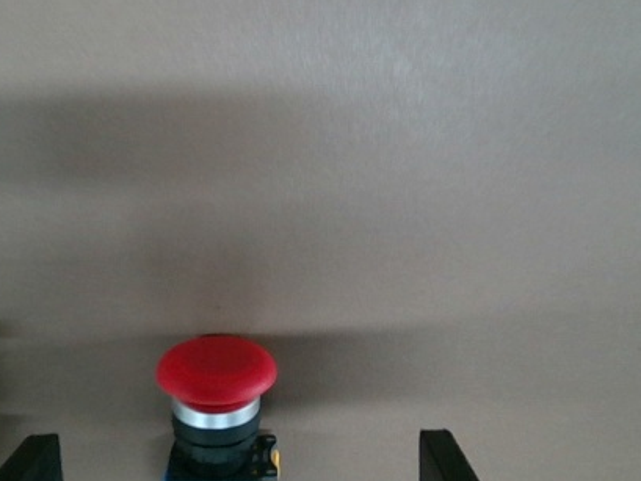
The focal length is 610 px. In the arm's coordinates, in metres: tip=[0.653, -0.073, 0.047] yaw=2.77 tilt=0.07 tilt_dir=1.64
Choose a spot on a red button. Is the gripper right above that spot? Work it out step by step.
Red button: pixel (217, 455)
Going straight down, the gripper lands at: (243, 402)
Offset right in the picture ~ -0.010 m
Offset up in the picture ~ -0.019 m
Picture right, in the arm's axes = (cos(yaw), sin(yaw)) = (cos(2.77), sin(2.77)) = (-0.932, 0.363)
Picture up, in the arm's axes = (-sin(yaw), cos(yaw)) = (-0.363, -0.932)
Move = offset right * picture right + offset up * picture up = -0.010 * (-0.932, 0.363) + (-0.019) * (-0.363, -0.932) = (0.016, 0.014) m
Goal = tip + move = (0.653, -0.073) + (0.016, 0.014) = (0.669, -0.059) m
Length of the move = sqrt(0.016**2 + 0.014**2) = 0.021 m
Lined up (within 0.02 m)? 0.021 >= 0.02, so no
